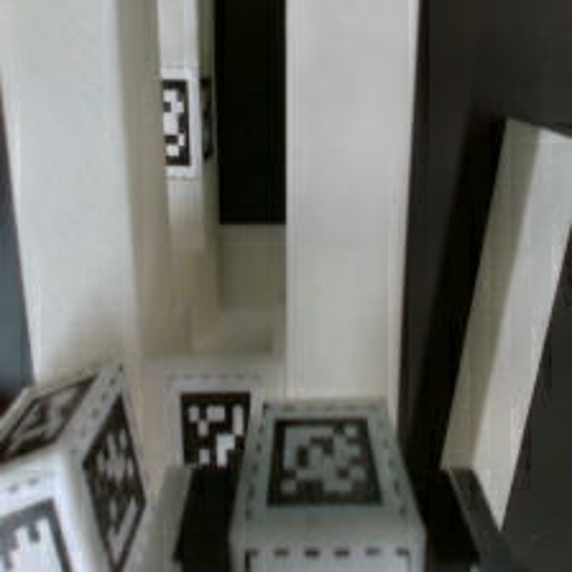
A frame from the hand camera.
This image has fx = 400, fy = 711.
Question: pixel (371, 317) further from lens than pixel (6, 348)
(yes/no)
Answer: No

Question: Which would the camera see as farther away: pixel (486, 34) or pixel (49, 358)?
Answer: Pixel (486, 34)

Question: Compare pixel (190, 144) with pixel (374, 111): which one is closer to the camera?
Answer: Pixel (374, 111)

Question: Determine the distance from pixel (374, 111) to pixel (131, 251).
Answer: 6.1 cm

